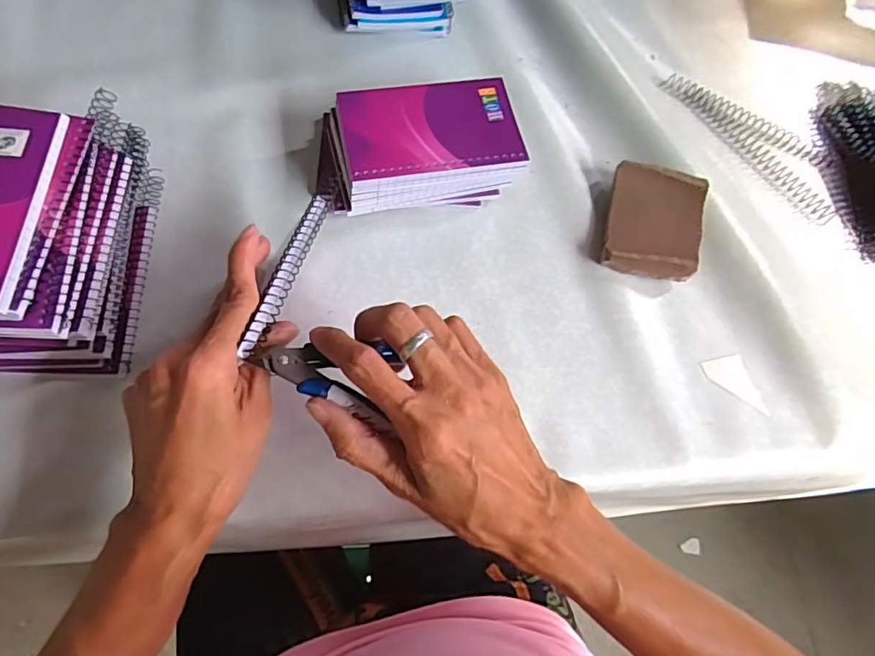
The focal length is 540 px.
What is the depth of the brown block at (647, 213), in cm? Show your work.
Endpoints: (666, 168), (646, 278)
True size ≈ 8.5 cm
Apparent size = sqrt((666 - 646)^2 + (278 - 168)^2) = 112 px
Distance = focal length * true size / apparent size = 540 * 8.5 / 112 = 41.0 cm
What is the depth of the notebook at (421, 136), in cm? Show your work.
Endpoints: (341, 139), (516, 121)
True size ≈ 12.9 cm
Apparent size = sqrt((516 - 341)^2 + (139 - 121)^2) = 176 px
Distance = focal length * true size / apparent size = 540 * 12.9 / 176 = 39.6 cm
